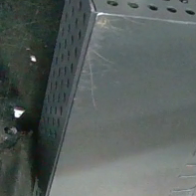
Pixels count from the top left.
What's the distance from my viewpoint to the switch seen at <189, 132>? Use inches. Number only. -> 5.1
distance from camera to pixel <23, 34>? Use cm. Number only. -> 12.2
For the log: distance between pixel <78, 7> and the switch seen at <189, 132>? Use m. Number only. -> 0.052
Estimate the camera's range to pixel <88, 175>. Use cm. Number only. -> 13.4
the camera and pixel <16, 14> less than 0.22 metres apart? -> yes
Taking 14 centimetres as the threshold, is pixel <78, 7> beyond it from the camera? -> no
